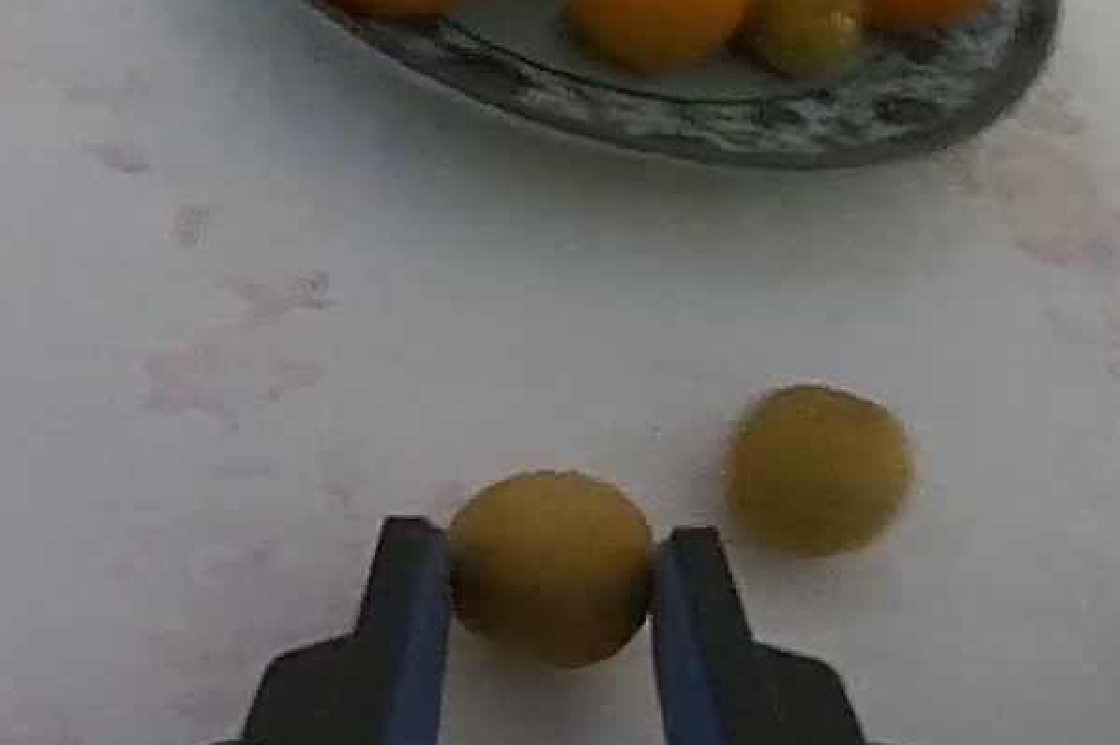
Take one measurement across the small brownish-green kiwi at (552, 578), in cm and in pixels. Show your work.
True span ≈ 2.2 cm
Edges: (552, 471), (552, 666)
Apparent span = 666 - 471 = 195 px
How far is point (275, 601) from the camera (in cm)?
13.3
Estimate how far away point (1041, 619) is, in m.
0.152
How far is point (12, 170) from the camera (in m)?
0.159
